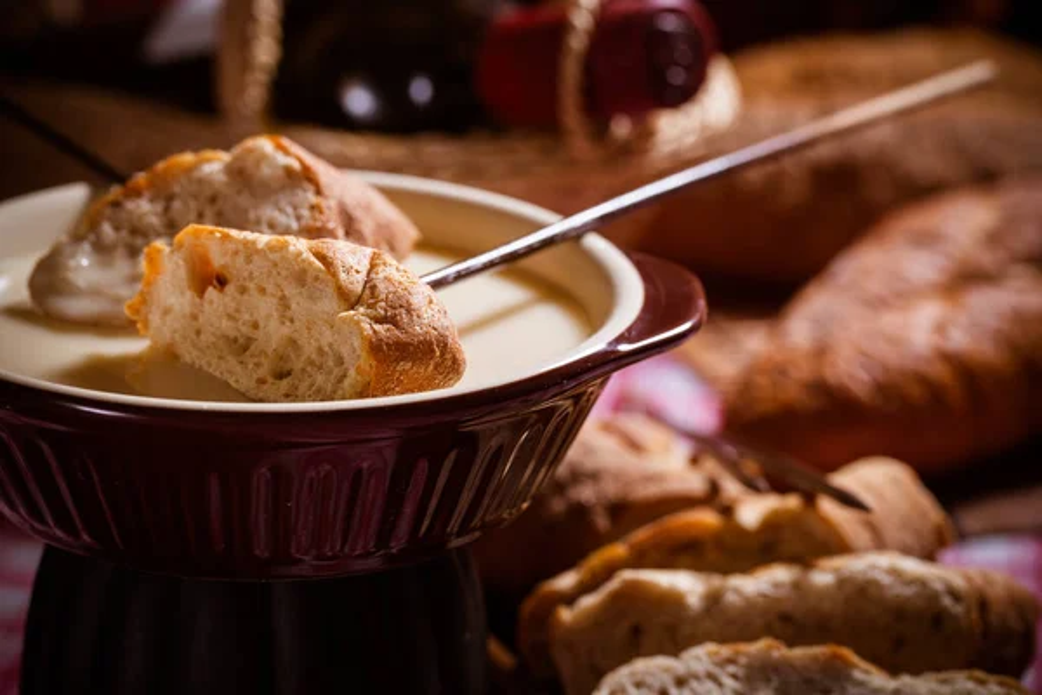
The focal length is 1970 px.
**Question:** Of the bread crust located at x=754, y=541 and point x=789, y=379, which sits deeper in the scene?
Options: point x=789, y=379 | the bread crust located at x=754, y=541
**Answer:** point x=789, y=379

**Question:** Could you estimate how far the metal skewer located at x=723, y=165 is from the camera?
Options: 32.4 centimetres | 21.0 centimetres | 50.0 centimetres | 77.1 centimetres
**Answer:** 50.0 centimetres

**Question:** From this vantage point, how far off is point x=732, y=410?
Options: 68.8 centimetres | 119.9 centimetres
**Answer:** 68.8 centimetres

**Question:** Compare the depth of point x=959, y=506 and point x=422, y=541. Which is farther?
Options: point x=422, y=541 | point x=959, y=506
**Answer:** point x=959, y=506

